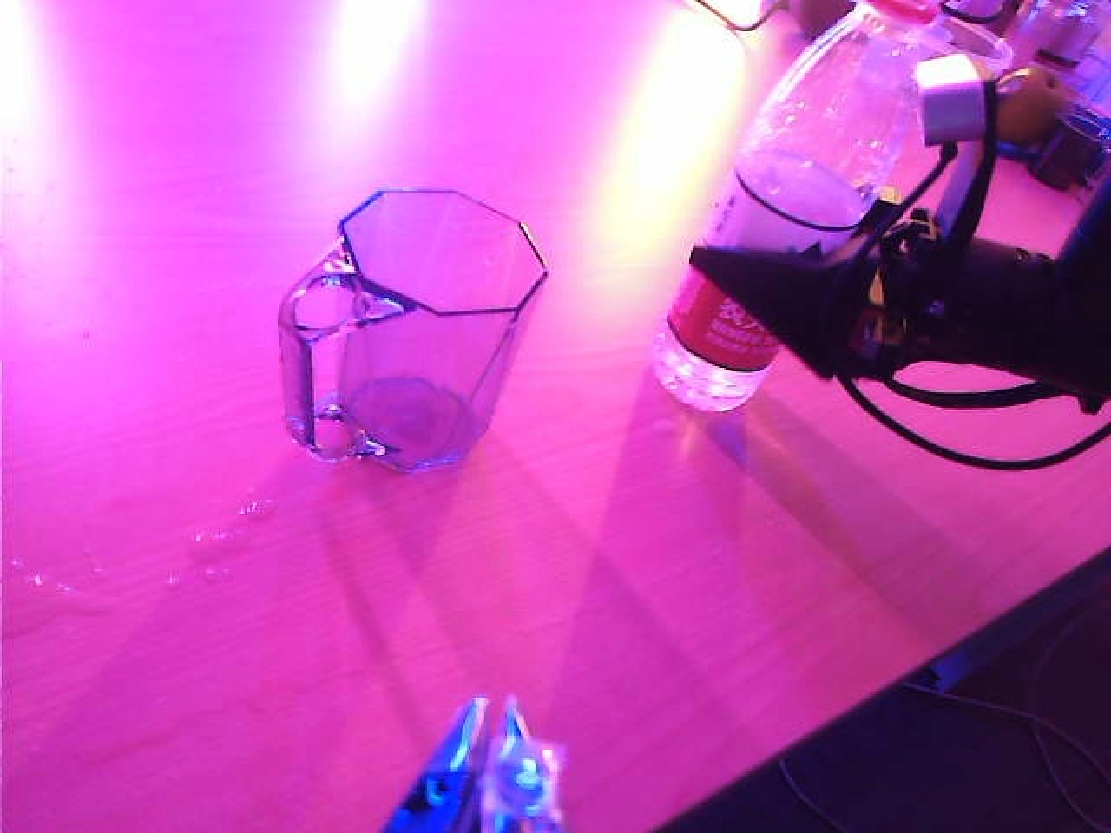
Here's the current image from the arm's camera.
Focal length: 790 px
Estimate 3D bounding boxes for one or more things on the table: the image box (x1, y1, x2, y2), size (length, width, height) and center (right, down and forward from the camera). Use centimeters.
clear glass mug: [279, 189, 547, 470], [10.4, 7.4, 10.2], [-6.5, -3.0, 33.8] cm

